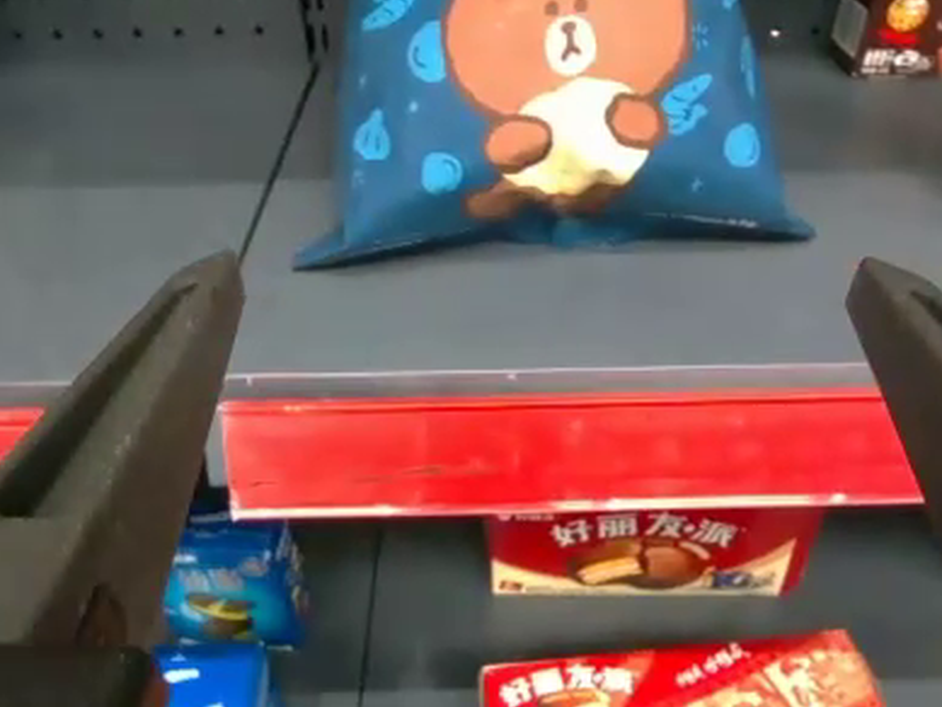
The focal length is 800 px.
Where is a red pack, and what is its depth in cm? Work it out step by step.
Location: (780, 681)
Opposite edges: (480, 679), (872, 679)
Size in pixels = 872 - 480 = 392 px
True size ≈ 23.9 cm
Distance = focal length * true size / size in pixels = 800 * 23.9 / 392 = 48.8 cm
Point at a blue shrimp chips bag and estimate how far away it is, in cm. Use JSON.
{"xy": [555, 107], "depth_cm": 26.6}
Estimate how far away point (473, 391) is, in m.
0.265
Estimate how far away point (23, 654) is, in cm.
6.3
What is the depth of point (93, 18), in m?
0.457
